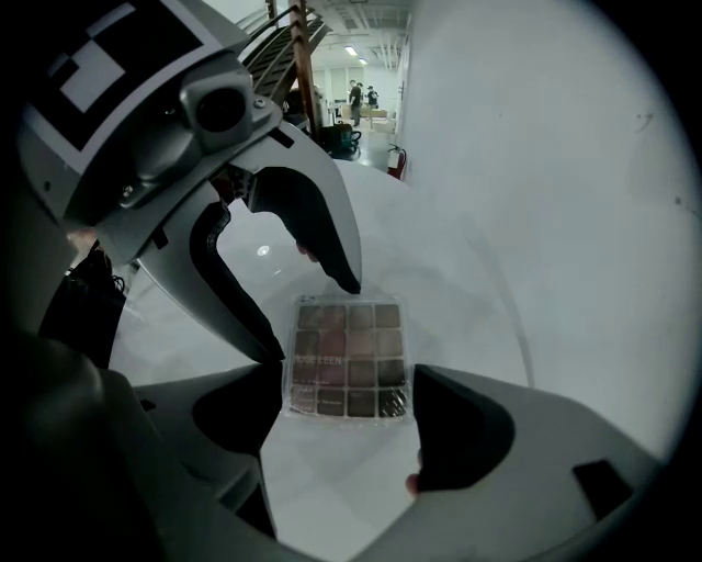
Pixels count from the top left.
Input: Distance, the point at 341,201 to the eyeshadow palette seen at 348,358? Reply in plain English.
Output: Straight-line distance, the point at 341,201 to the eyeshadow palette seen at 348,358: 10.1 centimetres.
Input: Tell me the distance from the viewpoint to the eyeshadow palette seen at 348,358. Reply in plain English.
Output: The camera sees the eyeshadow palette seen at 348,358 at a depth of 7.6 centimetres.
Input: Is the point at 381,271 located more distant from the camera compared to the point at 252,163?
Output: Yes
Input: Find the distance between the point at 428,350 and the camera. Reply in plain English.
Output: The point at 428,350 lies at roughly 11.9 centimetres from the camera.
Input: What's the as-the-crow-flies distance from the point at 428,350 to the point at 318,343? Reply in plain English.
Output: Between the point at 428,350 and the point at 318,343, the distance is 9.0 centimetres.
Input: Find the distance between the point at 318,343 and the camera. Reply in plain English.
Output: From where the picture was taken, the point at 318,343 is about 8.1 centimetres away.
Input: Could you check if the point at 341,201 is closer to the camera than 18 centimetres?
Output: Yes
